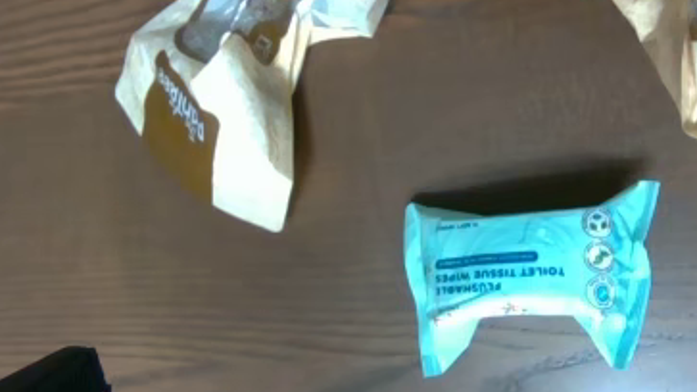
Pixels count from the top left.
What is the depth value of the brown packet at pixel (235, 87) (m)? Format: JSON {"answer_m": 0.314}
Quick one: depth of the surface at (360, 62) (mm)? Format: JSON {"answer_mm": 349}
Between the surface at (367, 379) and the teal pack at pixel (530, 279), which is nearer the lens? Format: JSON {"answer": "teal pack at pixel (530, 279)"}
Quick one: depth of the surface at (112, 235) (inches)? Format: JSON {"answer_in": 16.5}
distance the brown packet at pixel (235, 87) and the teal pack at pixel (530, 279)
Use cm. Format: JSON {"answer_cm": 16.9}
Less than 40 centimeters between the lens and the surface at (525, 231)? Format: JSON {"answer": true}
